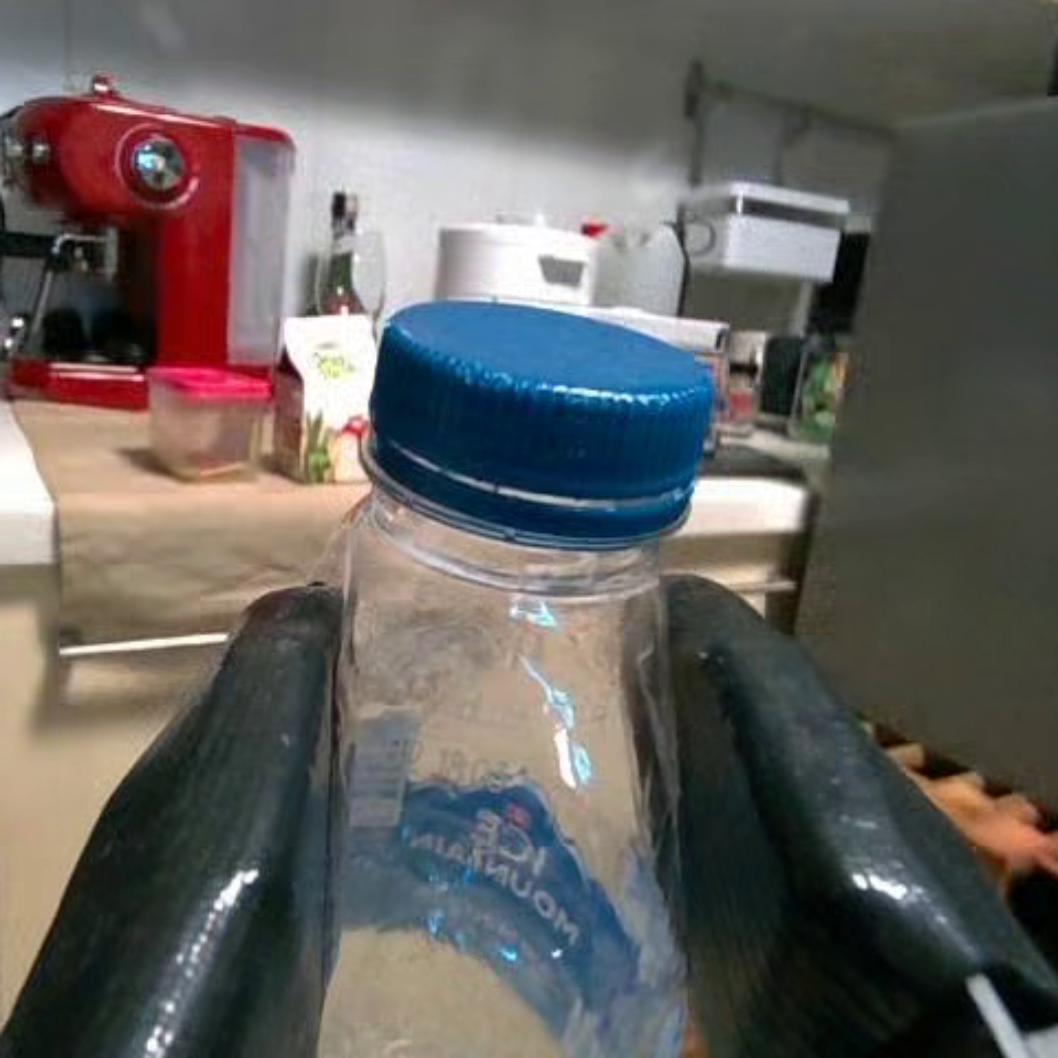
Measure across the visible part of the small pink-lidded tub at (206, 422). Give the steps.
True span ≈ 7.3 cm
Edge pixels: (150, 422), (263, 422)
Apparent span = 263 - 150 = 113 px
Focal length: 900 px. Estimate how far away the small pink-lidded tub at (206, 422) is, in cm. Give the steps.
Distance = focal length * true span / apparent span = 900 * 7.3 / 113 = 58.1 cm
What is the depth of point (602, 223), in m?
1.215
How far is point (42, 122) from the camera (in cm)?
75.8
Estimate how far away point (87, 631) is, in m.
0.542
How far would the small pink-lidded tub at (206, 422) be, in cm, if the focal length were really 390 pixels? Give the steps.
Distance = focal length * true span / apparent span = 390 * 7.3 / 113 = 25.2 cm
